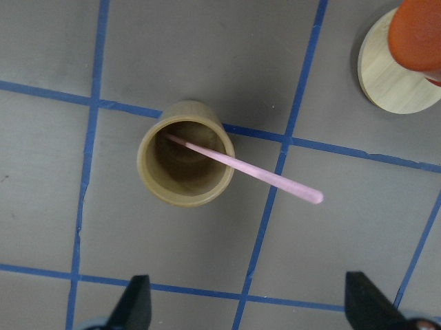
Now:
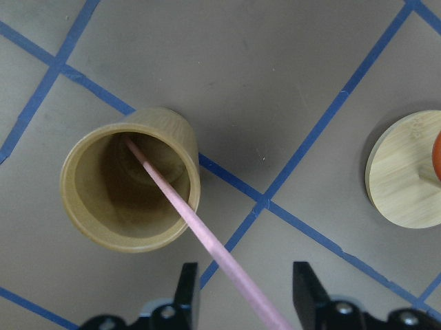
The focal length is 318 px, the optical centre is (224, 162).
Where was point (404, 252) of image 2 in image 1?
[421, 134]
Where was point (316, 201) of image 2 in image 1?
[329, 122]
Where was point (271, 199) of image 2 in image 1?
[292, 136]
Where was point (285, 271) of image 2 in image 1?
[327, 187]
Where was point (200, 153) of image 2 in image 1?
[222, 123]
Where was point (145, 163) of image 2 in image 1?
[187, 143]
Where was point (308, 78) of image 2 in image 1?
[281, 28]
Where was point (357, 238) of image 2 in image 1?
[375, 139]
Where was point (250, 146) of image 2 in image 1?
[258, 102]
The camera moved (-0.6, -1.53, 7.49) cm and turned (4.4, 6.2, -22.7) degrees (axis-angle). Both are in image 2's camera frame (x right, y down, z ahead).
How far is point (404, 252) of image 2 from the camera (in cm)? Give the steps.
Match in image 1: (421, 134)
Lens distortion: small
With the camera's turn undone = (421, 134) rotated by (-4.4, -6.2, 22.7) degrees = (369, 226)
Parallax in x = 369 - 404 = -35 px
Pixels from centre = 369 - 224 = 145 px
Depth = (focal length · move right - pixels from centre · move ahead) / parallax = (318 · (-0.6) - 145 · 7.49) / (-35) = (-190.8 - 1086.05) / (-35) = -1276.85 / (-35) = 36.5 cm
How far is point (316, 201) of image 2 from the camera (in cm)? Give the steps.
Match in image 1: (329, 122)
Lens distortion: small
With the camera's turn undone = (329, 122) rotated by (-4.4, -6.2, 22.7) degrees = (295, 182)
Parallax in x = 295 - 316 = -21 px
Pixels from centre = 295 - 224 = 71 px
Depth = (focal length · move right - pixels from centre · move ahead) / parallax = (318 · (-0.6) - 71 · 7.49) / (-21) = (-190.8 - 531.79) / (-21) = -722.59 / (-21) = 34.4 cm
